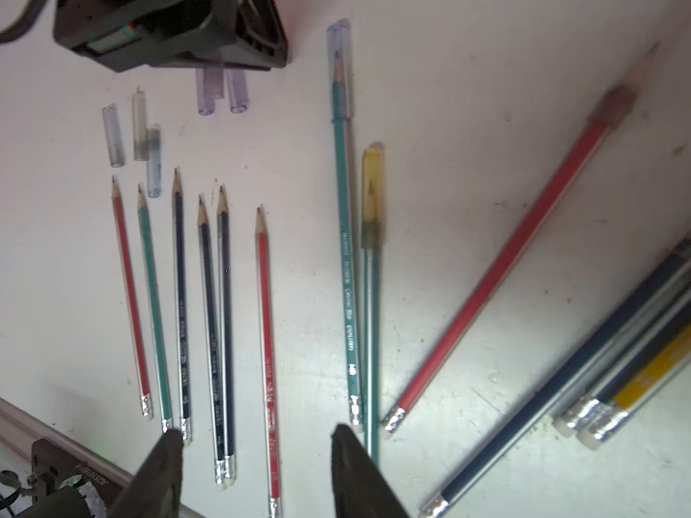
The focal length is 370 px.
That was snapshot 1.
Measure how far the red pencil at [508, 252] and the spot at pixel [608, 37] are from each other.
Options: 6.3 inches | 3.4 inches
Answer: 3.4 inches
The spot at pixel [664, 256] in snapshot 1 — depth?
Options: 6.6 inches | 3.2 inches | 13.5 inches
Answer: 6.6 inches
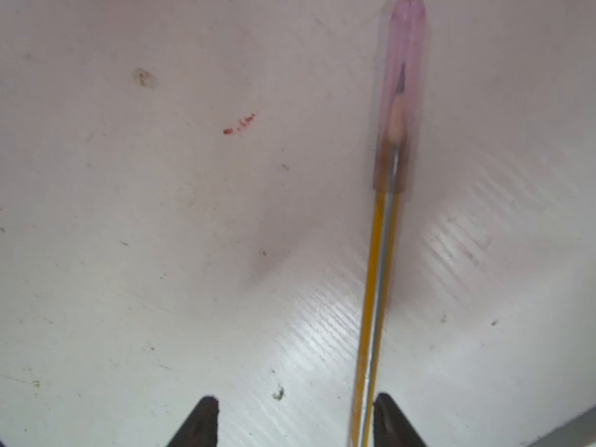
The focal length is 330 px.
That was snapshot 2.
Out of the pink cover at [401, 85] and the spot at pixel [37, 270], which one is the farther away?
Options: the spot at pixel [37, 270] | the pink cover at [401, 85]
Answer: the spot at pixel [37, 270]
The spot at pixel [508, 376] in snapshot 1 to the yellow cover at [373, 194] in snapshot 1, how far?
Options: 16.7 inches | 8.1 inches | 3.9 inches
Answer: 3.9 inches
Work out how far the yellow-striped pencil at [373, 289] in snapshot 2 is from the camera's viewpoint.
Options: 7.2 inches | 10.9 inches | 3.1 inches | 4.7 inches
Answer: 4.7 inches
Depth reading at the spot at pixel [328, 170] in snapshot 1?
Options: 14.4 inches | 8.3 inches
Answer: 8.3 inches
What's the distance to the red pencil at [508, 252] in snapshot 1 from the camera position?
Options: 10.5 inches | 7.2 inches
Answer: 7.2 inches
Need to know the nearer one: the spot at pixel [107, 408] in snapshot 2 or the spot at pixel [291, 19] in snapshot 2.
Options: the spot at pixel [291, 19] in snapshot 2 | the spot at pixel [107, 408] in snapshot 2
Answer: the spot at pixel [291, 19] in snapshot 2
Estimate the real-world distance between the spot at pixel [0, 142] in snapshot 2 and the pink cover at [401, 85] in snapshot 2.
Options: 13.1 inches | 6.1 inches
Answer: 6.1 inches
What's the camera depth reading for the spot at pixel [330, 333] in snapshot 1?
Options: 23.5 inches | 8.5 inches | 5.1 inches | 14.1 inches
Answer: 8.5 inches
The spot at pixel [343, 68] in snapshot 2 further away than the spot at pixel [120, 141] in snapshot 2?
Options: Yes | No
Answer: No
